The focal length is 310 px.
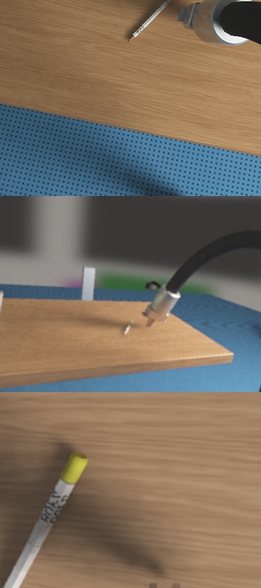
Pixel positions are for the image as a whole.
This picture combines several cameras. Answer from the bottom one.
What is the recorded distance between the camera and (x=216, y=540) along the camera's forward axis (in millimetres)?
126

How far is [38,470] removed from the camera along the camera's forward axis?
0.479 feet

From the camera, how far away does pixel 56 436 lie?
0.453 ft

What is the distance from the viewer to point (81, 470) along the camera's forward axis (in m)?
0.133

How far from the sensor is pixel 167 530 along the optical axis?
13.2 cm

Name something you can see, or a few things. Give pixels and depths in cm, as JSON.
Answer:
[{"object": "pencil", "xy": [34, 542], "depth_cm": 14.9}]

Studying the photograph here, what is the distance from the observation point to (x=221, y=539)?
0.125 m

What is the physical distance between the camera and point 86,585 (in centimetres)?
15.5

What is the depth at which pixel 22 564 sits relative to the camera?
0.510 feet
